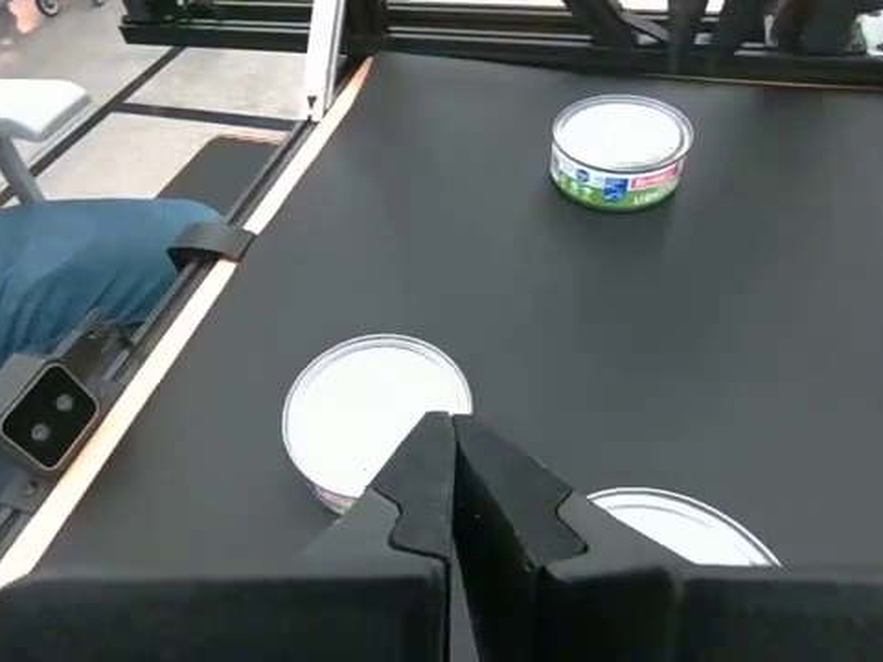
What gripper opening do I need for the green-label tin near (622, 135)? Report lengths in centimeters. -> 7.9 centimeters
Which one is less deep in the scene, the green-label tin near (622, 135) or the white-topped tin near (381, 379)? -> the white-topped tin
